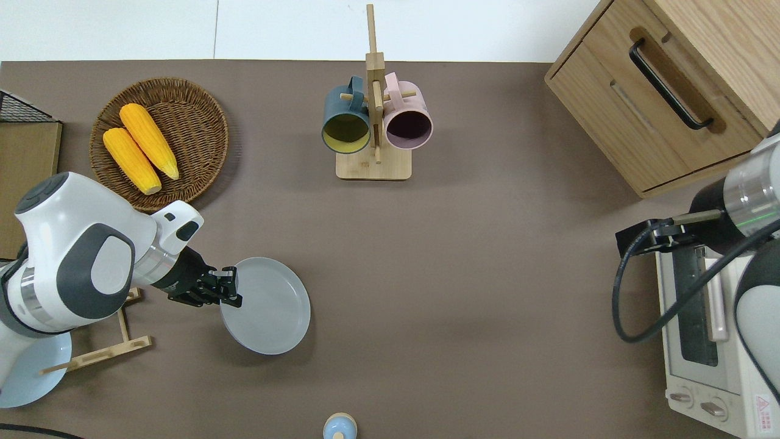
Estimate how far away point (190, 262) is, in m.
0.635
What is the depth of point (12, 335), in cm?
47.9
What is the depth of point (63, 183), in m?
0.481
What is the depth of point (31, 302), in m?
0.451
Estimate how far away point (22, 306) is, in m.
0.455
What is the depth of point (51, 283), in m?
0.444
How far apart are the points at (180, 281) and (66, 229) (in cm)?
18.2
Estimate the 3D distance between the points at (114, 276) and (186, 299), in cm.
23.6
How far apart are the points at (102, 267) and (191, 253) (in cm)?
17.3
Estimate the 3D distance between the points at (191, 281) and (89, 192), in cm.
19.5
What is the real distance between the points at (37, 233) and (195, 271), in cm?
21.1
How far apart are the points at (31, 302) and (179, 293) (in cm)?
20.2
